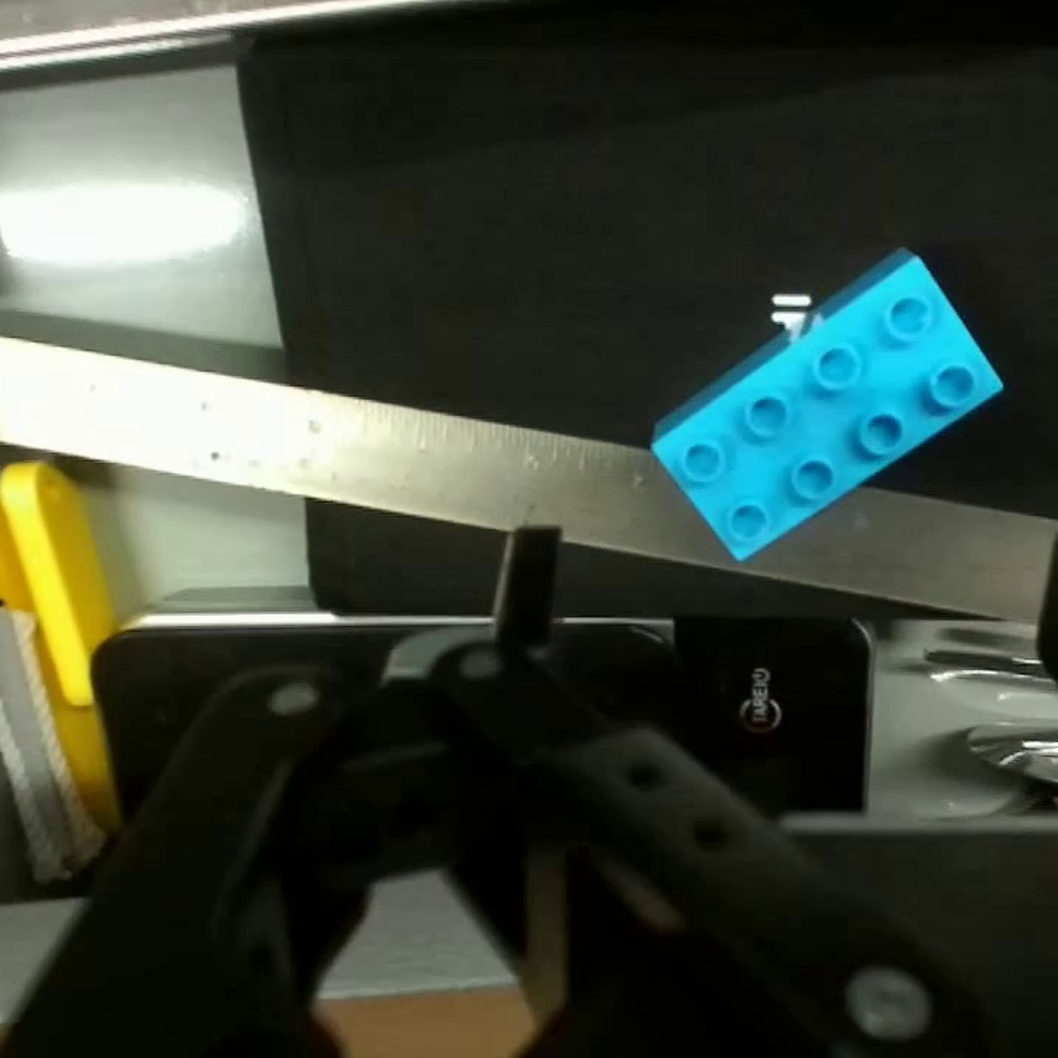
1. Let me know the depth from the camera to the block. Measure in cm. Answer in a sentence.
From the viewpoint of this photo, the block is 23.4 cm away.
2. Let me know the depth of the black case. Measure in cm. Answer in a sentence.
From the viewpoint of this photo, the black case is 23.9 cm away.
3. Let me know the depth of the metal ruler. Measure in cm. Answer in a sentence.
From the viewpoint of this photo, the metal ruler is 24.6 cm away.
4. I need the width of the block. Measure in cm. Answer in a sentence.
A grasp on the block requires a jaw opening of about 3.7 cm.
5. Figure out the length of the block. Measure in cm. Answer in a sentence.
Measured along its longest side, the block is about 6.9 cm.
